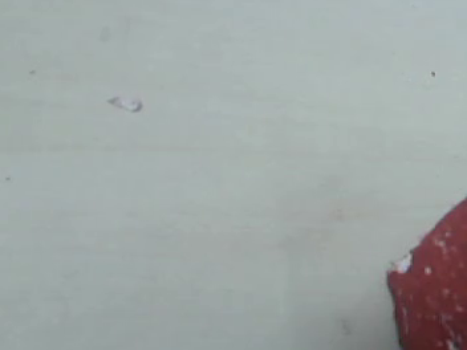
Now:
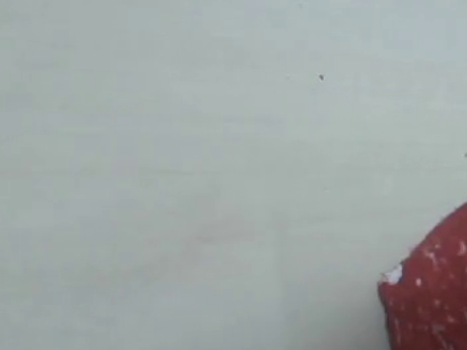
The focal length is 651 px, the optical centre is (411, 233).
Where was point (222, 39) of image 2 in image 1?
[341, 35]
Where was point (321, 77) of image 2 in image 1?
[427, 74]
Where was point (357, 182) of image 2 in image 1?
[459, 172]
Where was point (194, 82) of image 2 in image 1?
[318, 75]
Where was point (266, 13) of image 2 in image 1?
[378, 13]
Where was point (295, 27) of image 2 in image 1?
[403, 26]
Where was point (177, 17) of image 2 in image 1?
[303, 15]
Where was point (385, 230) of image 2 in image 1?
out of view
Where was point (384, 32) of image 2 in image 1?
out of view
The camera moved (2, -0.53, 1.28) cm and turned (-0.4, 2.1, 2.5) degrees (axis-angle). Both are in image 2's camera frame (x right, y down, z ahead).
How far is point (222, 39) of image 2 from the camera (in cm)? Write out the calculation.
In image 1: (341, 35)
Lens distortion: small
With the camera's turn undone = (341, 35) rotated by (0.4, -2.1, -2.5) degrees = (308, 33)
Shift in x = 308 - 222 = 86 px
Pixels from centre = 308 - 411 = -103 px
Depth = (focal length * move right - pixels from centre * move ahead) / shift = (651 * 2 - (-103) * 1.28) / 86 = (1302 - (-131.84)) / 86 = 1433.84 / 86 = 16.7 cm
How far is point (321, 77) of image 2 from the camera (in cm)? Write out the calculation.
In image 1: (427, 74)
Lens distortion: small
With the camera's turn undone = (427, 74) rotated by (0.4, -2.1, -2.5) degrees = (396, 69)
Shift in x = 396 - 321 = 75 px
Pixels from centre = 396 - 411 = -15 px
Depth = (focal length * move right - pixels from centre * move ahead) / shift = (651 * 2 - (-15) * 1.28) / 75 = (1302 - (-19.2)) / 75 = 1321.2 / 75 = 17.6 cm
